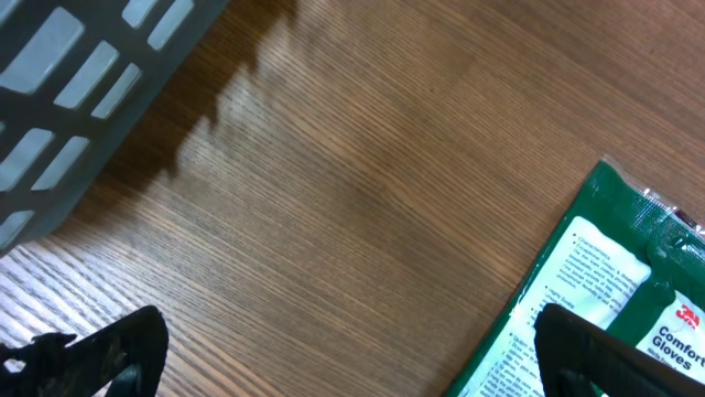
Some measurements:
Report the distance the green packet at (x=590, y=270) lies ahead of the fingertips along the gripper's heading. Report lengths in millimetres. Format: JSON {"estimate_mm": 93}
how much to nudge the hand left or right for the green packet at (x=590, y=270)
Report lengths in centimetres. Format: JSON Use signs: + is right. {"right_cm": 13.5}
